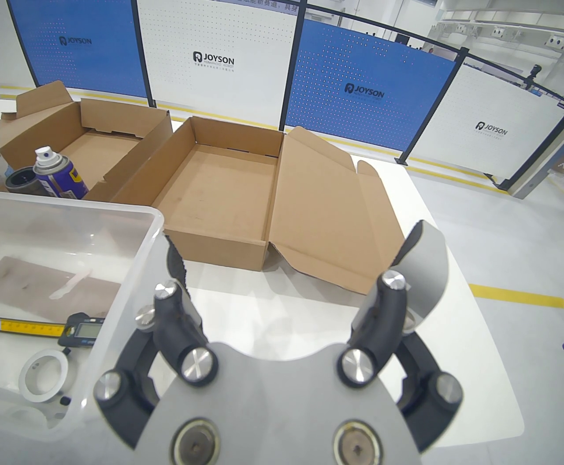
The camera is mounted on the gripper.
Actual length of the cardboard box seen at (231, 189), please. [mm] 482
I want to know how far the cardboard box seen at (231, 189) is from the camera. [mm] 416
